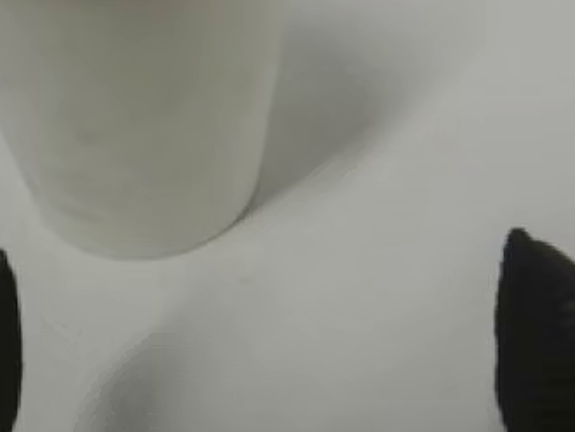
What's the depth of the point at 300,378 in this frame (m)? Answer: 0.172m
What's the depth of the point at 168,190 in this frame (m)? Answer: 0.171m
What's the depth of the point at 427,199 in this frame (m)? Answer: 0.202m
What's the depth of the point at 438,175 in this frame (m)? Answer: 0.207m
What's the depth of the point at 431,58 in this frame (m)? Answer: 0.235m
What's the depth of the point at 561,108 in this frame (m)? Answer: 0.223m
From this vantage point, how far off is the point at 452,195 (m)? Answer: 0.203m
